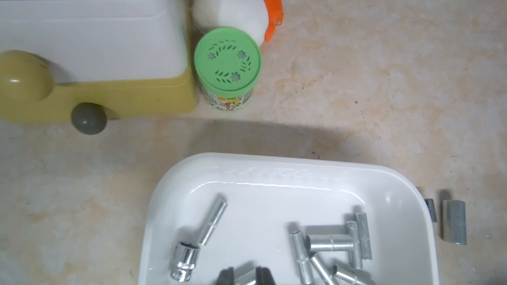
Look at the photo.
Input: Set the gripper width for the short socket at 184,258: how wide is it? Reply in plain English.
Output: Width-wise, the short socket at 184,258 comes in at 1.0 inches.
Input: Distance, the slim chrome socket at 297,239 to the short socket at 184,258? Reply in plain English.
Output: A string stretched from the slim chrome socket at 297,239 to the short socket at 184,258 would measure 4.6 inches.
